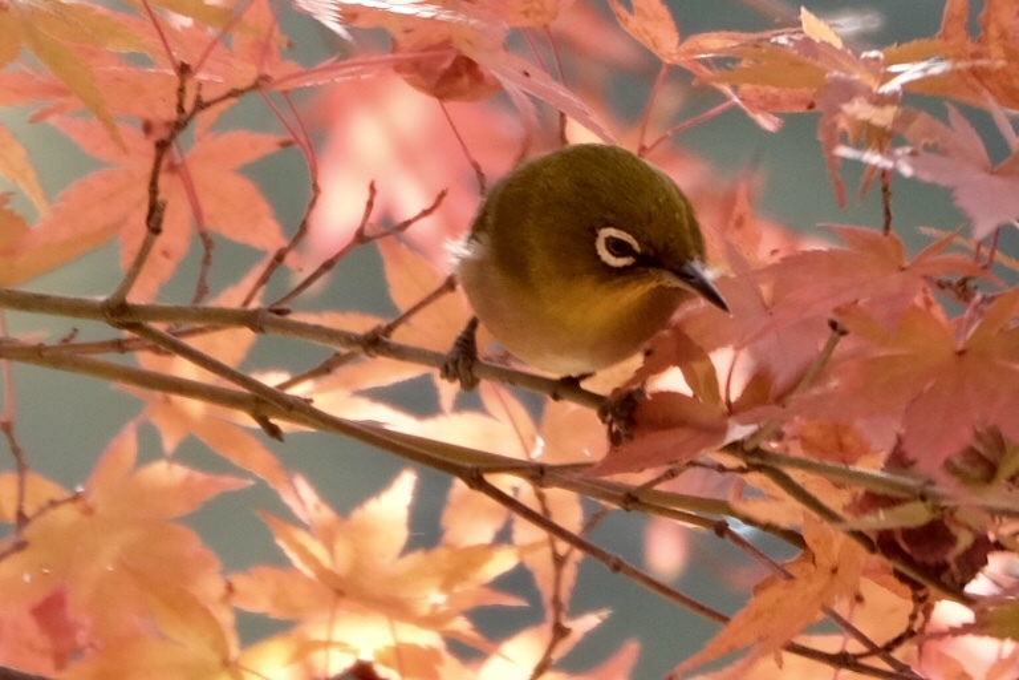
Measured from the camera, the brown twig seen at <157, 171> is 238 mm away.
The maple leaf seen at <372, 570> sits 317 mm from the camera.
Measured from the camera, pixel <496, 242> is 307 mm away.
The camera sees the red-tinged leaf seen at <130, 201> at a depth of 298 mm.
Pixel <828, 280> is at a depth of 210 mm.
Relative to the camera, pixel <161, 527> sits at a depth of 315 mm.
